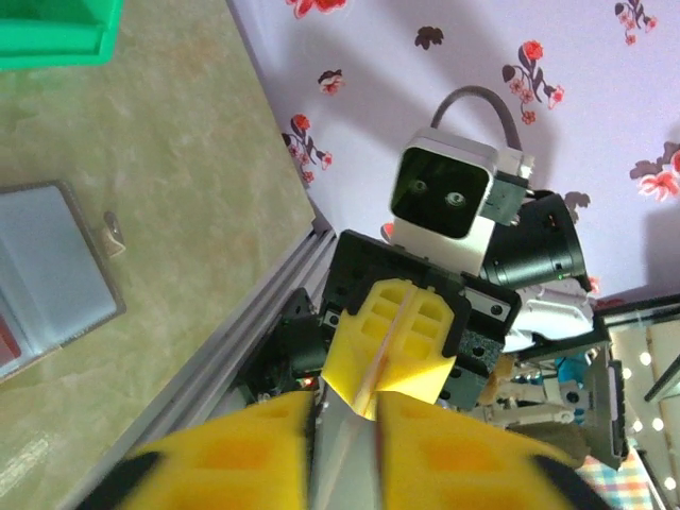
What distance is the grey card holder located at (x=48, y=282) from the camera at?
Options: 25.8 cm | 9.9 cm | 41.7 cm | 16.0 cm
25.8 cm
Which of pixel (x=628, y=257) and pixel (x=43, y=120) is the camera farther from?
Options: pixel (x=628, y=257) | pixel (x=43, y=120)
pixel (x=628, y=257)
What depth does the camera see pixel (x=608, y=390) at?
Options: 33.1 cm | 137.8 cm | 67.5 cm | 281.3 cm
67.5 cm
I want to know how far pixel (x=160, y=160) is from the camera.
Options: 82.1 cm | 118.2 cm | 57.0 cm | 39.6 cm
39.6 cm
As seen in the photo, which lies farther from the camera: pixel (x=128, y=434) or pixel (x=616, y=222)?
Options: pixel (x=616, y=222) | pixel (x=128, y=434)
pixel (x=616, y=222)
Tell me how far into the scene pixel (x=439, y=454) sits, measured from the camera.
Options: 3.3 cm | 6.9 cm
6.9 cm
